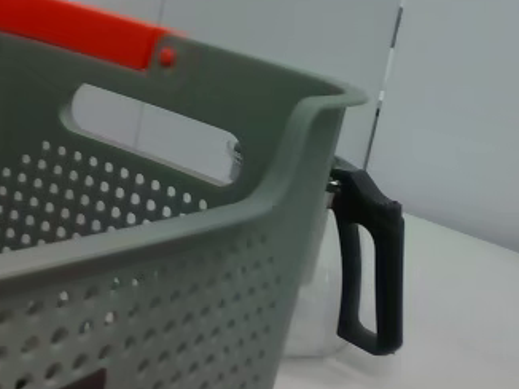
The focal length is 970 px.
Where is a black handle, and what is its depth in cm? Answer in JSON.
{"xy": [360, 204], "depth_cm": 57.2}
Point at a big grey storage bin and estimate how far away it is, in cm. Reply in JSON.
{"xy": [39, 292], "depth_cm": 25.3}
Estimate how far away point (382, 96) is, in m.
1.02
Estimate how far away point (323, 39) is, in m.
0.88
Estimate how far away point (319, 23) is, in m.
0.87
